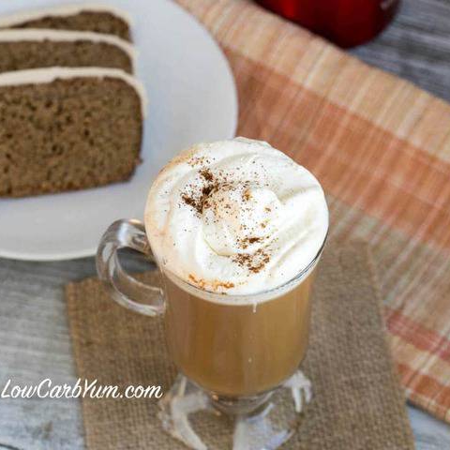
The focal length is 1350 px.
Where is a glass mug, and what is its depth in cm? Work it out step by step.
Location: (220, 339)
Opposite edges: (102, 240), (299, 407)
Apparent span = sqrt((299 - 102)^2 + (407 - 240)^2) = 258 px
Actual span: about 11.5 cm
Distance from the camera = focal length * actual span / apparent span = 1350 * 11.5 / 258 = 60.2 cm
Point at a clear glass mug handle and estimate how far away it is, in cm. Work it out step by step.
Location: (119, 276)
Opposite edges: (112, 223), (142, 313)
Apparent span = sqrt((142 - 112)^2 + (313 - 223)^2) = 95 px
Actual span: about 4.4 cm
Distance from the camera = focal length * actual span / apparent span = 1350 * 4.4 / 95 = 62.5 cm
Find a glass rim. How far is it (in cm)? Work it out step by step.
Location: (267, 291)
Opposite edges: (162, 270), (316, 262)
Apparent span = sqrt((316 - 162)^2 + (270 - 262)^2) = 154 px
Actual span: about 6.2 cm
Distance from the camera = focal length * actual span / apparent span = 1350 * 6.2 / 154 = 54.4 cm
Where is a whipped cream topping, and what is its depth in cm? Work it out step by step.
Location: (234, 217)
Opposite edges: (144, 213), (326, 220)
Apparent span = sqrt((326 - 144)^2 + (220 - 213)^2) = 182 px
Actual span: about 7.3 cm
Distance from the camera = focal length * actual span / apparent span = 1350 * 7.3 / 182 = 54.1 cm
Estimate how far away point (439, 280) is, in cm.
71.0
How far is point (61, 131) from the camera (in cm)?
74.3
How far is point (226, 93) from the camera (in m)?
0.76
